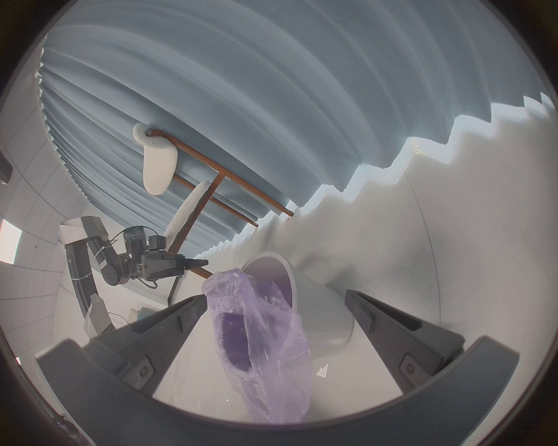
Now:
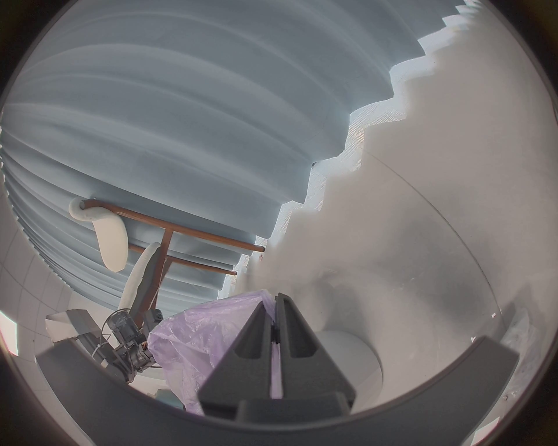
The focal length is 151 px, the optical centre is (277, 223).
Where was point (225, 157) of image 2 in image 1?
[297, 136]
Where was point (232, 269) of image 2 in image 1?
[256, 221]
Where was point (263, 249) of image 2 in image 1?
[292, 214]
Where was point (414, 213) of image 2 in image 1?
[415, 236]
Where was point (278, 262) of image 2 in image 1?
[302, 228]
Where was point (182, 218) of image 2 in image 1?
[235, 167]
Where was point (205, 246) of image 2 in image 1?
[242, 194]
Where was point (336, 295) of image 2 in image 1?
[340, 267]
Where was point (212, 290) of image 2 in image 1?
[231, 231]
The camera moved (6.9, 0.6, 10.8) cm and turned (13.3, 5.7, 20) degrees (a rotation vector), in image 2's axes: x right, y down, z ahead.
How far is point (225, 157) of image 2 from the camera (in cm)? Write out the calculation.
Same point in image 1: (297, 136)
Lens distortion: too large to triangulate
Depth by eye ≈ 33.1 cm
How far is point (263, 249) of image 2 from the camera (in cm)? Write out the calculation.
Same point in image 1: (292, 214)
Lens distortion: small
Without the rotation = (292, 214) rotated by (-13.3, -5.7, -20) degrees = (279, 247)
Parallax in x = 279 − 263 = 16 px
Pixels from centre = 279 − 277 = 2 px
Depth = (focal length × move right − pixels from centre × move ahead) / parallax = (151 × 6.9 − 2 × 10.8) / 16 = (1041.9 − 21.6) / 16 = 1020.3 / 16 = 63.8 cm
